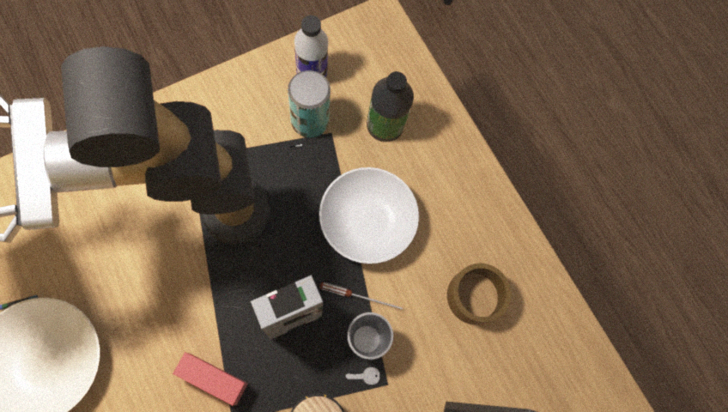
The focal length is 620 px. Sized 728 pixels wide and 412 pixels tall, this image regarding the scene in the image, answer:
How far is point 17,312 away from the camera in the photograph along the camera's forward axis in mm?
919

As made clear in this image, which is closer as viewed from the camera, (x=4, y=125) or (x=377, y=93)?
(x=4, y=125)

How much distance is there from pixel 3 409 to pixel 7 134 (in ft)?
3.61

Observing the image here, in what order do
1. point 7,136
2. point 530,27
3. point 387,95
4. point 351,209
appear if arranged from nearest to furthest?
1. point 387,95
2. point 351,209
3. point 7,136
4. point 530,27

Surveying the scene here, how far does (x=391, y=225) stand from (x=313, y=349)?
0.24 meters

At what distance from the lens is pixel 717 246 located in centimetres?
180.2

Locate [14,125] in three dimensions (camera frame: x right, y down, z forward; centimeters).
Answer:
(-37.4, -8.6, 66.5)

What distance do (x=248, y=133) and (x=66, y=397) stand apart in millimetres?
493

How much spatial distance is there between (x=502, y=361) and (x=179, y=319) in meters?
0.51

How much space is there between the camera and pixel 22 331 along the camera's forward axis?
3.063 feet

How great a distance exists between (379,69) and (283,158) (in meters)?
0.24

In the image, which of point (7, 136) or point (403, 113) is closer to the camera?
point (403, 113)

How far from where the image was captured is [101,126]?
0.56m

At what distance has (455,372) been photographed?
0.97 m

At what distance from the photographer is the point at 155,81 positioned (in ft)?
5.96

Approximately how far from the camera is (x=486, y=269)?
0.98 m

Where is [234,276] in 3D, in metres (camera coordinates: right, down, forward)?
(-0.206, 0.113, 0.990)

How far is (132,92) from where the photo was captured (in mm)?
585

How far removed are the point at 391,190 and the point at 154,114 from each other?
49.3cm

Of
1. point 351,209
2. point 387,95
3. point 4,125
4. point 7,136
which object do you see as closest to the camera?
point 4,125

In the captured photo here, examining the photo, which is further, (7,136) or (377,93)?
(7,136)

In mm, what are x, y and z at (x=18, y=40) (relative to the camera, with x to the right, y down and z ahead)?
(-1013, -485, 1822)

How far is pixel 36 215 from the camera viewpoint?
661mm
